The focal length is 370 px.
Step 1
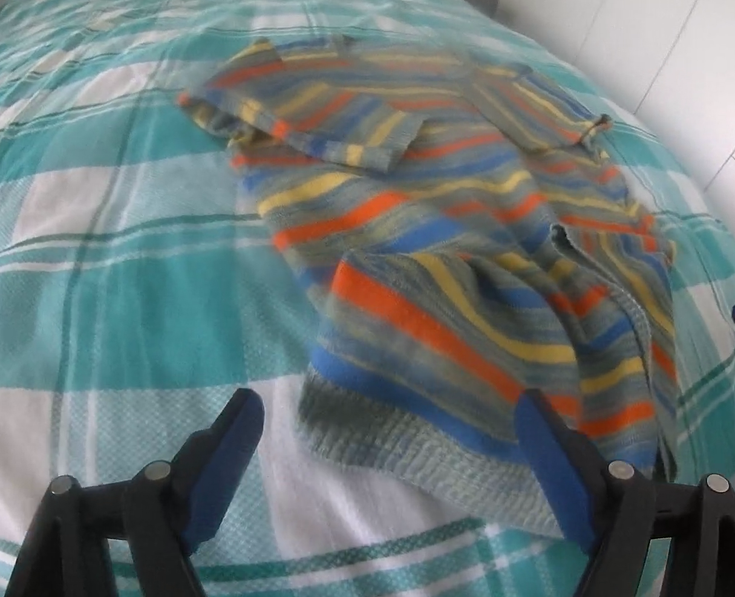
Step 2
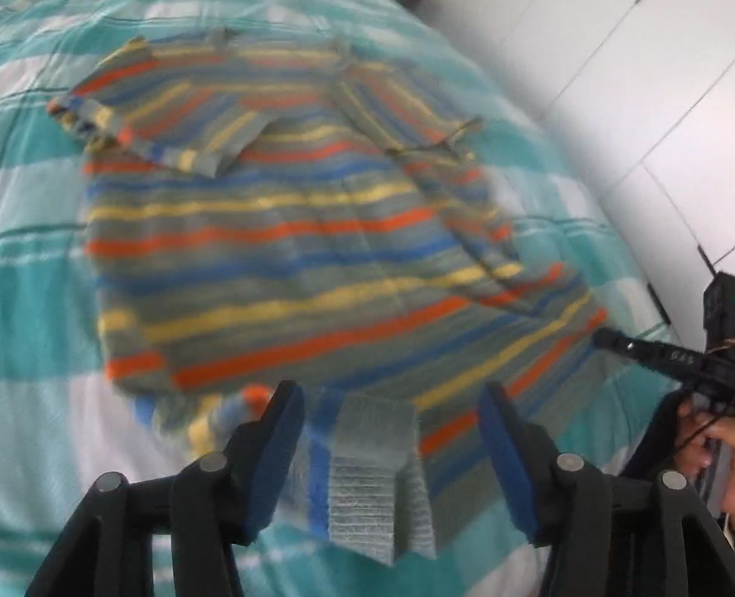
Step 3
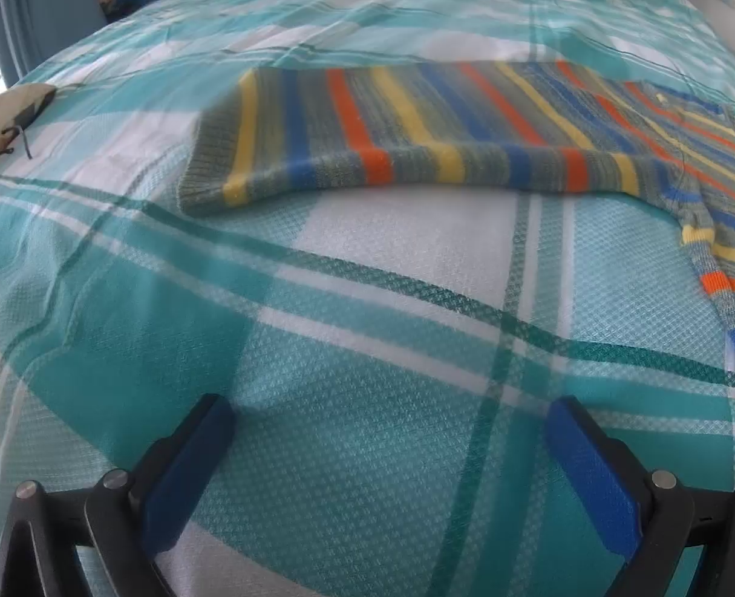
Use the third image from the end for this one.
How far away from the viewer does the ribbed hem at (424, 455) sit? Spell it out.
One hundred twenty-two millimetres.
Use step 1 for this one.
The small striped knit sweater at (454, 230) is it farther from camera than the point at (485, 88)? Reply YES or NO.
NO.
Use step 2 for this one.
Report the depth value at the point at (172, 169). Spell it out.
Two hundred twenty-one millimetres.
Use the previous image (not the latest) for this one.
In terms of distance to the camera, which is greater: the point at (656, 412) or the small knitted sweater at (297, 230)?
The point at (656, 412).
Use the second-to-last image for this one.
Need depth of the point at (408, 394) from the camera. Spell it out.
Two hundred three millimetres.
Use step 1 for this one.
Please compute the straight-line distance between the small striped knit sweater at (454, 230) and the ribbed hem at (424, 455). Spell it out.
One hundred eight millimetres.
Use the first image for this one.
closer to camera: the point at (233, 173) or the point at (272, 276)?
The point at (272, 276).
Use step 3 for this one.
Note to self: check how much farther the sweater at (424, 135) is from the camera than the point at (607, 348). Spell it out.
Fifty-four millimetres.
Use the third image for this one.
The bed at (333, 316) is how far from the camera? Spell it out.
One hundred seven millimetres.
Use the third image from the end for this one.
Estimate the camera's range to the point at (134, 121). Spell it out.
Two hundred thirty-one millimetres.
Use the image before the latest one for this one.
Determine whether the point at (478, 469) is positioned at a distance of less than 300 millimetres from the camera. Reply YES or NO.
YES.
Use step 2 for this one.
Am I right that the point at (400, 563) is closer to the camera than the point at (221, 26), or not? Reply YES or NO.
YES.
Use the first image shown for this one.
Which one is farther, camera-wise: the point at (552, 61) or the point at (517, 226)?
The point at (552, 61).
